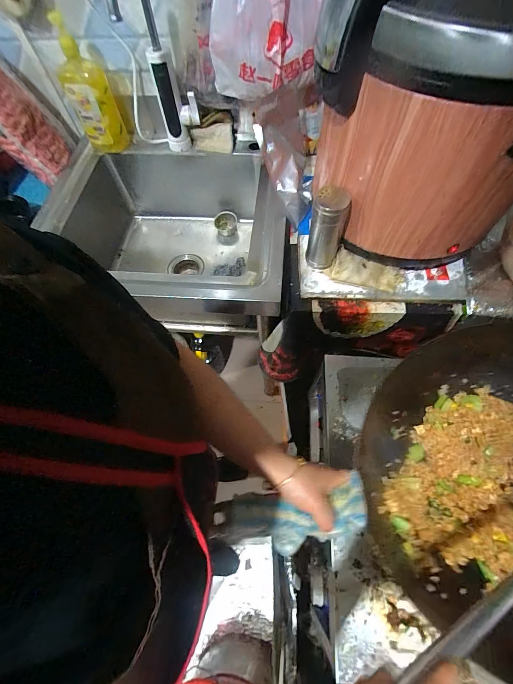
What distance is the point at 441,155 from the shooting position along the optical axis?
404 mm

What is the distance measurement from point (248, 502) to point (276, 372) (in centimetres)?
45.3

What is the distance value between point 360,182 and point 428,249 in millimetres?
172

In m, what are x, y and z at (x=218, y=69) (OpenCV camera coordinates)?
(-0.079, -0.558, 0.608)

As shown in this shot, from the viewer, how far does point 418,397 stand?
1.452 feet

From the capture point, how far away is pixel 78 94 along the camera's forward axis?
63.4 centimetres

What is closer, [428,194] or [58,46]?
[428,194]

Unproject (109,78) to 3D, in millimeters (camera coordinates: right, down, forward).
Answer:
(-336, -604, 678)

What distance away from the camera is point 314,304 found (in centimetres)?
60.4

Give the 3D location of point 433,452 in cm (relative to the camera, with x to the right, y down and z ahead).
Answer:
(25.6, 15.9, 43.5)

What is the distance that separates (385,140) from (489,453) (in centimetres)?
47.6

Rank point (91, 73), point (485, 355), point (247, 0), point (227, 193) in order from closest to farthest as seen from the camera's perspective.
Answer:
point (485, 355)
point (247, 0)
point (91, 73)
point (227, 193)

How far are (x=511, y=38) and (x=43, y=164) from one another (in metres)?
0.877

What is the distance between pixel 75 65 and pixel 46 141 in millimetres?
173

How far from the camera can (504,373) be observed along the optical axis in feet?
1.419

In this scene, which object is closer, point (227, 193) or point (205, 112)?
point (205, 112)

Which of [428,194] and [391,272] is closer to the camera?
[428,194]

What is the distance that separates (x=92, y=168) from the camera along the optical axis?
79.4 cm

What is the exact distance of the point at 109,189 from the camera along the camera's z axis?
32.49 inches

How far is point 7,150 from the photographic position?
2.138 feet

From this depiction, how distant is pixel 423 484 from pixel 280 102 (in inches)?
30.15

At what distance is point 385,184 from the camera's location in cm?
47.7

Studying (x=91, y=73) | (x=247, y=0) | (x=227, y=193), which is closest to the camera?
(x=247, y=0)
